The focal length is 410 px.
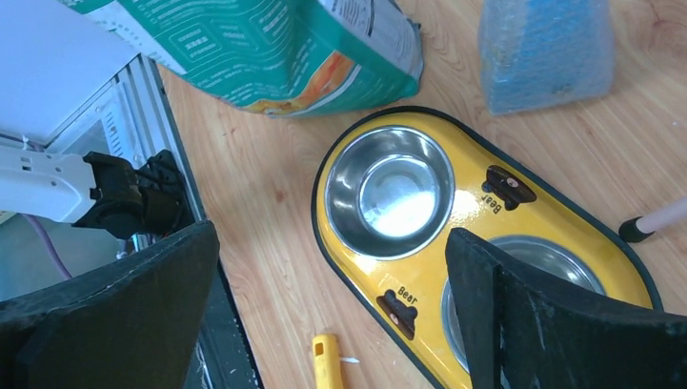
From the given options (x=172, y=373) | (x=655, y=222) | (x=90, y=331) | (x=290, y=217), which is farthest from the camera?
(x=290, y=217)

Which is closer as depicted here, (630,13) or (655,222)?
(655,222)

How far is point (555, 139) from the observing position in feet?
1.30

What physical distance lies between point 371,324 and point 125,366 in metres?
0.38

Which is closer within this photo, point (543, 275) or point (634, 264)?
point (543, 275)

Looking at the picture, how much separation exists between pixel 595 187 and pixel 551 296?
352 mm

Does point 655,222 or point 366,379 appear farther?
point 366,379

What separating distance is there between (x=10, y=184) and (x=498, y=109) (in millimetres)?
480

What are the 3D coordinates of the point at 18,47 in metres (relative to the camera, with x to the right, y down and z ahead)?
(-0.486, -0.220, 0.603)

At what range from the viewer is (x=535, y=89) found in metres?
0.37

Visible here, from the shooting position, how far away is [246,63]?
0.30 meters

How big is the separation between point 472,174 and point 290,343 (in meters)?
0.28

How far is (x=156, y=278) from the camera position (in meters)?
0.10

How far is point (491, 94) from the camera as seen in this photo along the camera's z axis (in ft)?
1.29

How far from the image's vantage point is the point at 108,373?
3.28 inches

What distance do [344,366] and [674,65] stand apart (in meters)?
0.44

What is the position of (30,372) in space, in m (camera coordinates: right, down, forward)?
(-0.048, 0.027, 0.063)

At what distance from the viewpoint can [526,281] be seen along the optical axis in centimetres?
9.0

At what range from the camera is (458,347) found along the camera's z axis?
359mm

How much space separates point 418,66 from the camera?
0.45 m

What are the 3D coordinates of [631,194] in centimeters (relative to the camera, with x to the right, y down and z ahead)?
(25.9, 0.0, 36.3)

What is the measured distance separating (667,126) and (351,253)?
314 mm

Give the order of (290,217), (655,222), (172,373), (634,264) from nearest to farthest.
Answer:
(172,373) → (655,222) → (634,264) → (290,217)
